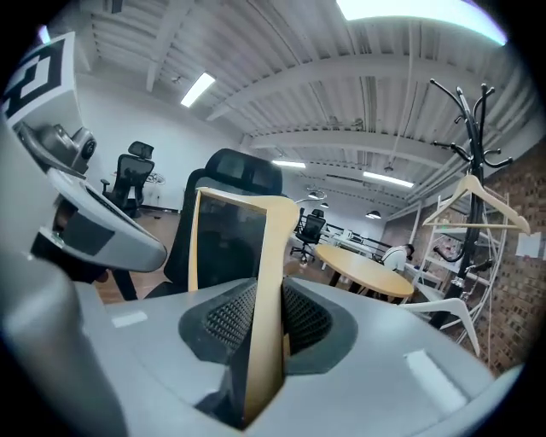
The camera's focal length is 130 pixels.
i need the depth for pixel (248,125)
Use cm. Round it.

~320 cm.

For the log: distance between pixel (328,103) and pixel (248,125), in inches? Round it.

~92 in.

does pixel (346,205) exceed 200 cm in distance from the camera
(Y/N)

Y.

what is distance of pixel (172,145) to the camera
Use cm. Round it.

~231 cm.

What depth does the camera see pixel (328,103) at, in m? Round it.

~1.68 m.

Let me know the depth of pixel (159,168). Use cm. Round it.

~227 cm.

